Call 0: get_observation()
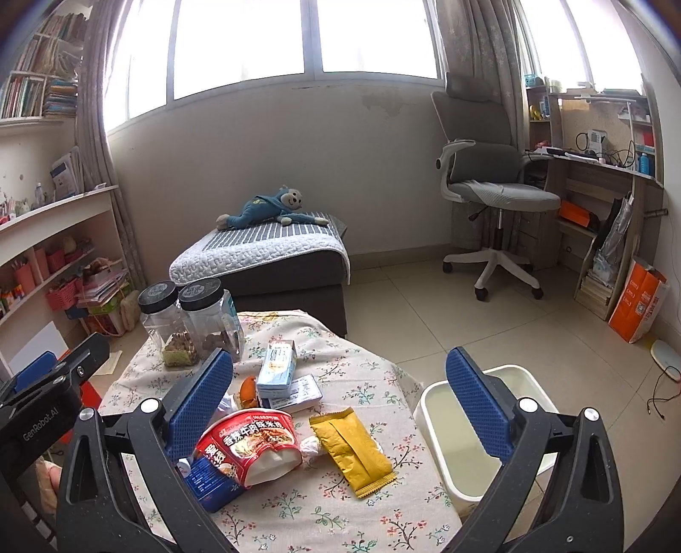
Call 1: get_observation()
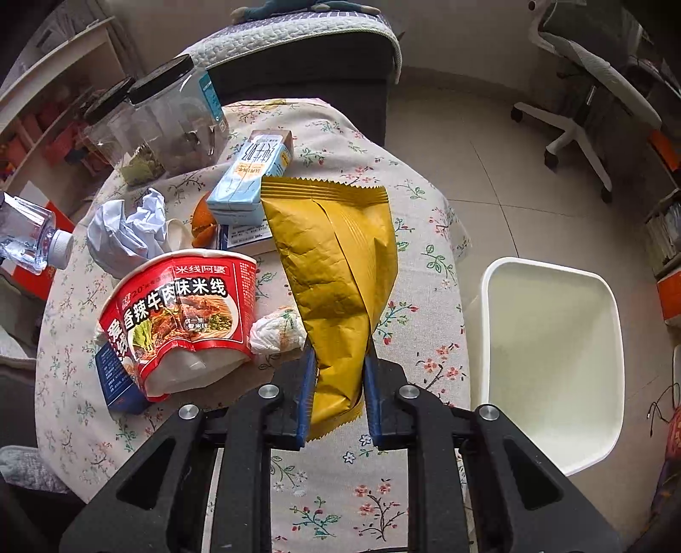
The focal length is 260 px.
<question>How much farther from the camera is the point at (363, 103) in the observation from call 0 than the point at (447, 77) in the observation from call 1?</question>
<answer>0.279 m</answer>
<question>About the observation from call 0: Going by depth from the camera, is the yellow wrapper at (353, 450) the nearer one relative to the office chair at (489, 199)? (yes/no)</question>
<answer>yes</answer>
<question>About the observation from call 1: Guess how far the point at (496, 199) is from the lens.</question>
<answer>0.596 m</answer>
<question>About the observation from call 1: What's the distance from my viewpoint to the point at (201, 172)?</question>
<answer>0.281 m</answer>
